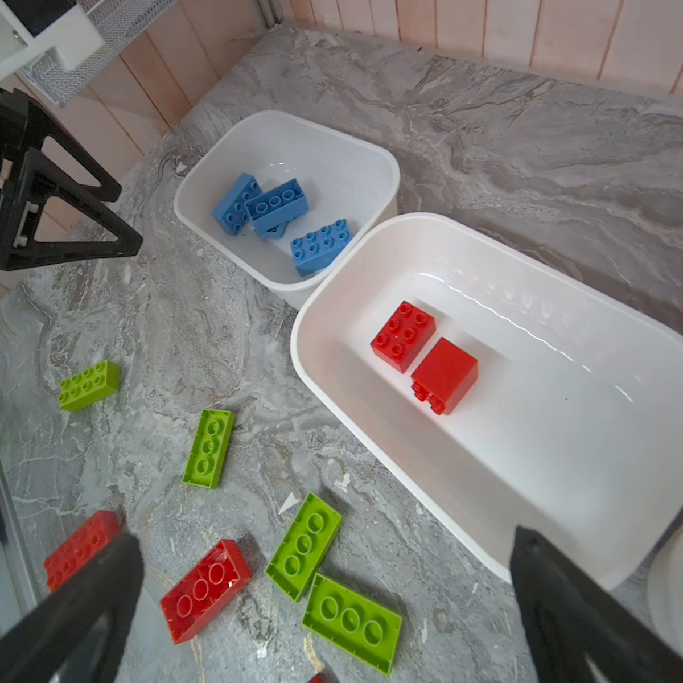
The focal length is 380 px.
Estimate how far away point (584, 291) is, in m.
0.249
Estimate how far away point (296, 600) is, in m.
0.271
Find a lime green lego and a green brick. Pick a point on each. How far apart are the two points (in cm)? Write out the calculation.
Lime green lego: at (215, 425), depth ≈ 36.2 cm
Green brick: at (299, 556), depth ≈ 28.8 cm
Gap across the image ≈ 11.4 cm
Depth gap = 36.2 - 28.8 = 7.4 cm
Distance = √(gap across the image² + depth gap²) = √(11.4² + 7.4²) = 13.6 cm
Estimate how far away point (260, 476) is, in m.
0.334
